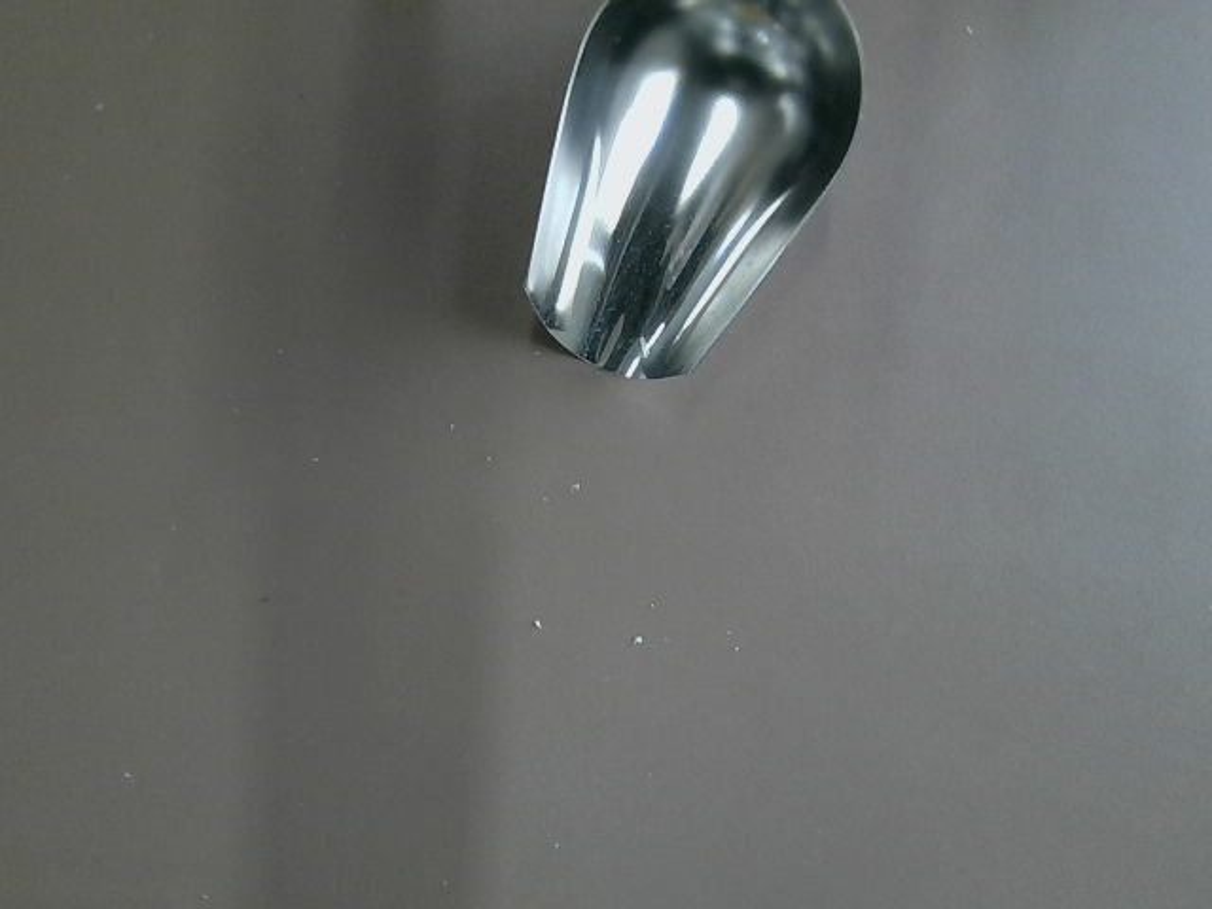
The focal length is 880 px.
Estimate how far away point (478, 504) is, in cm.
34.0
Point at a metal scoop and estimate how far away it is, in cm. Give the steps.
Pixel: (709, 122)
Opposite edges: (555, 150), (812, 206)
Size in the image = √((812 − 555)² + (206 − 150)²) = 263 px
Actual size ≈ 9.3 cm
Distance from the camera = focal length × actual size ÷ size in the image = 880 × 9.3 ÷ 263 = 31.1 cm
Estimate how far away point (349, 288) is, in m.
0.337
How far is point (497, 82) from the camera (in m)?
0.334
